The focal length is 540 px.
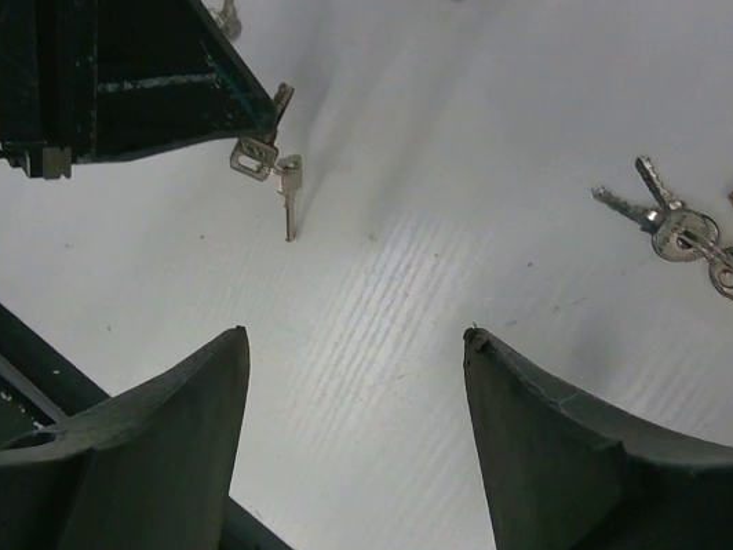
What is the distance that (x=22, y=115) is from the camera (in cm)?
12.7

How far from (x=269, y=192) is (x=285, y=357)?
3.21 inches

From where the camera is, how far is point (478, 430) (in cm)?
13.2

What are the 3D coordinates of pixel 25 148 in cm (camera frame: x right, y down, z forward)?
(-8.3, -3.1, 12.9)

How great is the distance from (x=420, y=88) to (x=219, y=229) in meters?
0.12

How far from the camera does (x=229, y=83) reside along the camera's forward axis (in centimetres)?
18.9

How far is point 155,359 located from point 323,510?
12.1 cm

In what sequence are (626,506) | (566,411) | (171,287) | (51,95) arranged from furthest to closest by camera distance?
(171,287)
(51,95)
(566,411)
(626,506)

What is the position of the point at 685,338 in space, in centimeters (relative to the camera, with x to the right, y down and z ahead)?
(11.8, 2.4, 19.9)

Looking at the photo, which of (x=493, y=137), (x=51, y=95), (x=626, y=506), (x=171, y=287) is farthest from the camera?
(x=171, y=287)

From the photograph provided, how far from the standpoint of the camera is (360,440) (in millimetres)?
246

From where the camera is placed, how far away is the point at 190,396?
0.10 metres

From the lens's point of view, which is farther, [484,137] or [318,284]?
[318,284]

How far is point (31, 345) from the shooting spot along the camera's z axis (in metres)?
0.33

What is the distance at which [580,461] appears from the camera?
73 mm

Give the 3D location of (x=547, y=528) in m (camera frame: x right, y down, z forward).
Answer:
(0.029, 0.040, 0.085)

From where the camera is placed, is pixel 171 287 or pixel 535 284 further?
pixel 171 287

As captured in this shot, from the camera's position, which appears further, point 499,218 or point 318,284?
point 318,284

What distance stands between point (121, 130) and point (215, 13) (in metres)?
0.14

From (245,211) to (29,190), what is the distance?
0.530 feet

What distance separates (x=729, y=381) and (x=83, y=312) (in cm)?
32.0

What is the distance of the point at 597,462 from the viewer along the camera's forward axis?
0.07 meters

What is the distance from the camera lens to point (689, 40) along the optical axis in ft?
0.66
